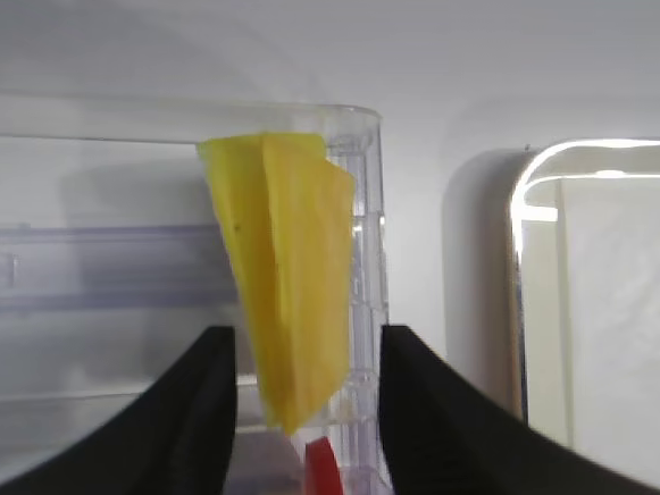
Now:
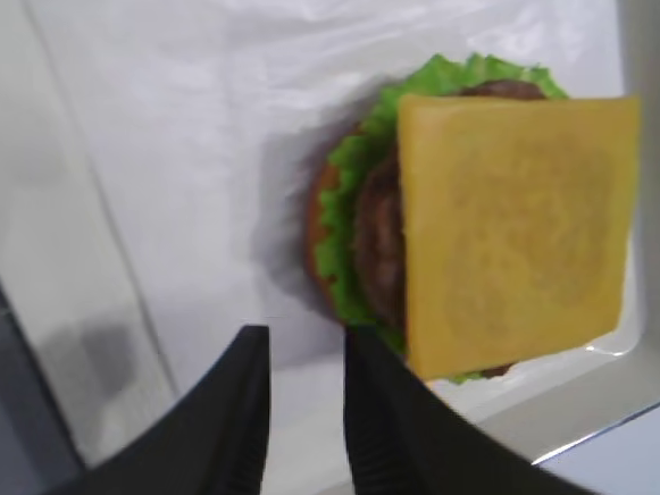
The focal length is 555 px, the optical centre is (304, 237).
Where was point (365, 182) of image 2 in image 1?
out of view
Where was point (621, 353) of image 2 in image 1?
out of view
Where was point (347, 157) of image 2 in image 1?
out of view
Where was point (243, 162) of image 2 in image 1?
out of view
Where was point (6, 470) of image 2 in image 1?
out of view
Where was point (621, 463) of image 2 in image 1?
out of view
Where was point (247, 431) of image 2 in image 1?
on the gripper
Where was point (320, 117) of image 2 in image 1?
out of view
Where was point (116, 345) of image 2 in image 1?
out of view
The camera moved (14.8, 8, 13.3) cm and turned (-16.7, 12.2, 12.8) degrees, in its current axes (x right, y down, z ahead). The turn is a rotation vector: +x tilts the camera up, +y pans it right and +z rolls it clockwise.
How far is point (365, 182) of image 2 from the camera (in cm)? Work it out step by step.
In image 1: out of view, so can't triangulate
Depth by eye ≈ 16.7 cm
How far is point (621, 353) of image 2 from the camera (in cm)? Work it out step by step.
In image 1: out of view, so can't triangulate
Depth by eye ≈ 26.0 cm
